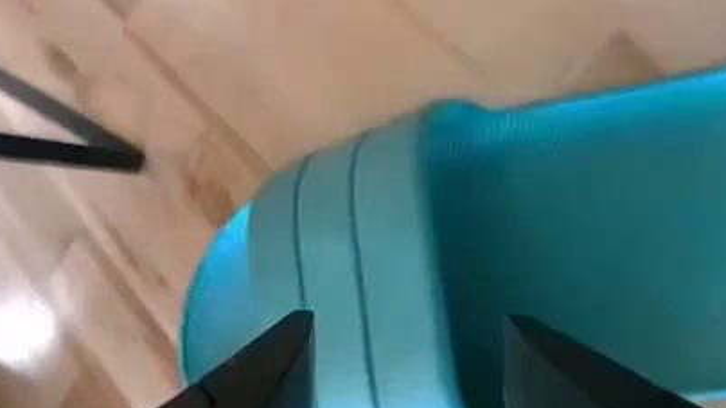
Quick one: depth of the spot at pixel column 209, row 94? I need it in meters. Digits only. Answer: 0.266
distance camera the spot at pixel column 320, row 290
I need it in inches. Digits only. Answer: 6.3
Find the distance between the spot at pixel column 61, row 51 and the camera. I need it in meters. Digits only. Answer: 0.315
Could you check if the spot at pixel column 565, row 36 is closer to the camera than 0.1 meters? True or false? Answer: false
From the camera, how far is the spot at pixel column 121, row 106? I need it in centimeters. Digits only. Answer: 29.2
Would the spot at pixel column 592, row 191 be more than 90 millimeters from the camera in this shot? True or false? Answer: true
